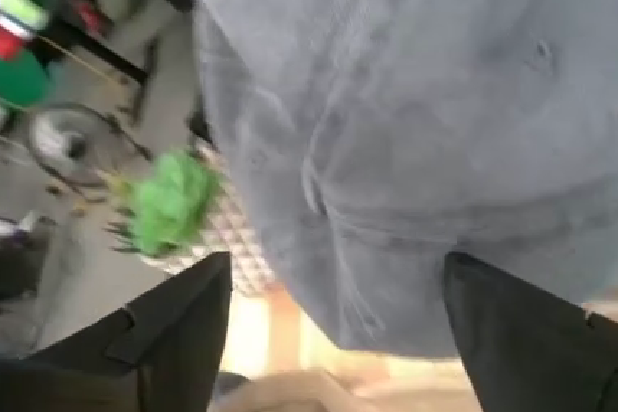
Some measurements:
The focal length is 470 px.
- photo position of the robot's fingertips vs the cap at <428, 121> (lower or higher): Lower.
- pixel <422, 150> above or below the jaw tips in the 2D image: Above.
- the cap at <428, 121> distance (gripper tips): 0.04 m.
